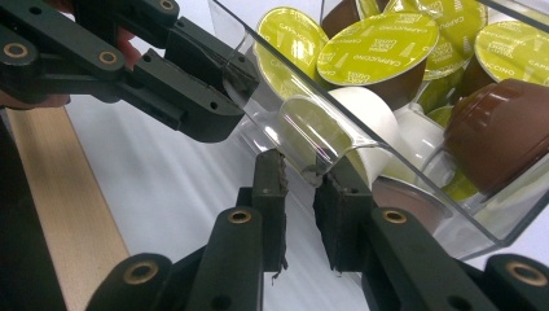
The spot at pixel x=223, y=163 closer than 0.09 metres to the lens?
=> nope
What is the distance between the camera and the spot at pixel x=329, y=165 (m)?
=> 0.086
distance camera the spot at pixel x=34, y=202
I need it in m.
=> 0.211
